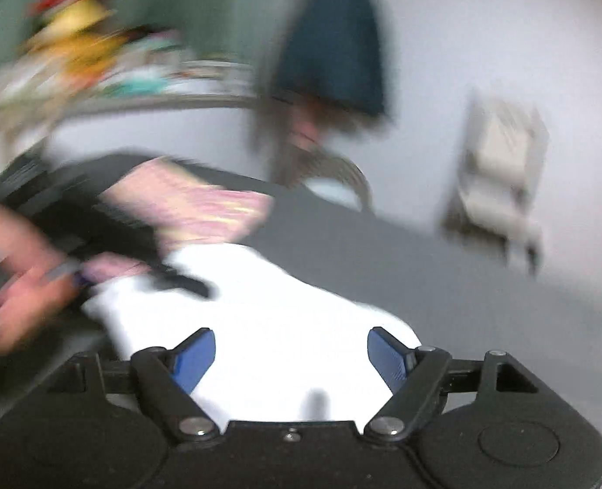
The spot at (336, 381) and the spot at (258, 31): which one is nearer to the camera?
The spot at (336, 381).
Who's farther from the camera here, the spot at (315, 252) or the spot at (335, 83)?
The spot at (335, 83).
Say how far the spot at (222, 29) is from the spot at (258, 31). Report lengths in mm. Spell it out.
One hundred fifty-three millimetres.
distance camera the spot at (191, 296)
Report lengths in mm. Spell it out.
Two hundred eighty-three millimetres.
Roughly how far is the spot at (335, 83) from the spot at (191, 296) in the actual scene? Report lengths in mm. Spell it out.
One thousand one hundred thirty-six millimetres.
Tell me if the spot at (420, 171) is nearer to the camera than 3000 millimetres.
Yes.
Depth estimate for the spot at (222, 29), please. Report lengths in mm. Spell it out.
One thousand ninety-seven millimetres.
